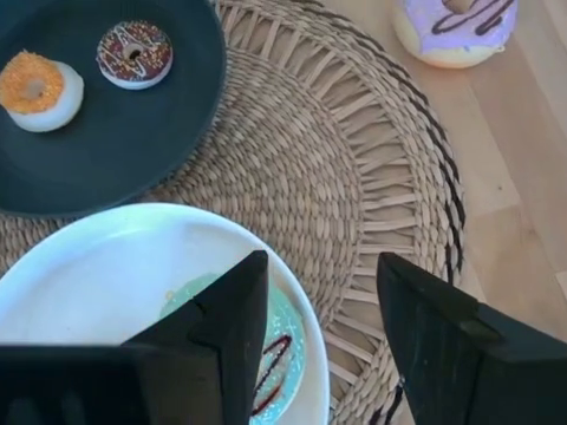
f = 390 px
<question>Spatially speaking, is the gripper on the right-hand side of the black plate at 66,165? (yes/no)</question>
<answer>yes</answer>
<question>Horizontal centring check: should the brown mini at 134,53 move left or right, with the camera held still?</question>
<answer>right</answer>
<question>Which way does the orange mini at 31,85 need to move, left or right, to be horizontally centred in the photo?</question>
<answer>right</answer>
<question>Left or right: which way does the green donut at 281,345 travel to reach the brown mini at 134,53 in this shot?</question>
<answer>left</answer>
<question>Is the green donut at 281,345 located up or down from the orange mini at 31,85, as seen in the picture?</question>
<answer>down</answer>
